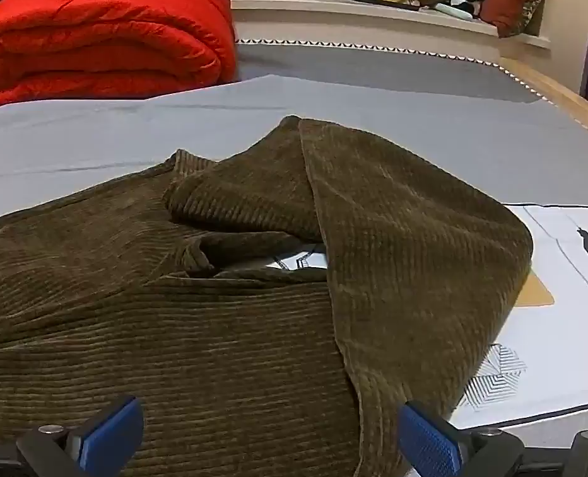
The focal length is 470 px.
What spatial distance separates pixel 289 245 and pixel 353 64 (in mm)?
863

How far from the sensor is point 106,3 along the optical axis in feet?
2.50

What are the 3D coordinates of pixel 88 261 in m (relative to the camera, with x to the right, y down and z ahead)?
(-0.202, 0.019, 0.437)

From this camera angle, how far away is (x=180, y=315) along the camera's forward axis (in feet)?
1.25

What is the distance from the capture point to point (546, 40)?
1.37 m

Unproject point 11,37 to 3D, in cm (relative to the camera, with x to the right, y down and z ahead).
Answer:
(-55.3, -42.5, 76.6)

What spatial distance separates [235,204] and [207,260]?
93 mm

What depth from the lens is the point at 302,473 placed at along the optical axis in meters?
0.27

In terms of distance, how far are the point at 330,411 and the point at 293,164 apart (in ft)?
1.19

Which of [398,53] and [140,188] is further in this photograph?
[398,53]

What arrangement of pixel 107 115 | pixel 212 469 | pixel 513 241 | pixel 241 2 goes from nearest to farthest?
pixel 212 469 < pixel 513 241 < pixel 107 115 < pixel 241 2

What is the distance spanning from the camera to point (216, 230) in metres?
0.50

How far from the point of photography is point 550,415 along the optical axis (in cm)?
32.0

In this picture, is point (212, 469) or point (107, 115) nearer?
point (212, 469)

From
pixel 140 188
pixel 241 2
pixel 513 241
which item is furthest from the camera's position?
pixel 241 2

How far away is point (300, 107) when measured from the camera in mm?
858

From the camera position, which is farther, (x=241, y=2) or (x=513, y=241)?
(x=241, y=2)

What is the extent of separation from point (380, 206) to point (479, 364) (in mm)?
201

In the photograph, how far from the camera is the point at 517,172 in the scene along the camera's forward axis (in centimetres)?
70.6

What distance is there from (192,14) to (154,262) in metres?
0.63

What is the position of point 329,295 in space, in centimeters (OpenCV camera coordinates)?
(3.2, 5.1, 41.8)

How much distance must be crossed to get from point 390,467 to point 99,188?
486 mm

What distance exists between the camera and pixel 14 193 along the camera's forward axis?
1.894 ft
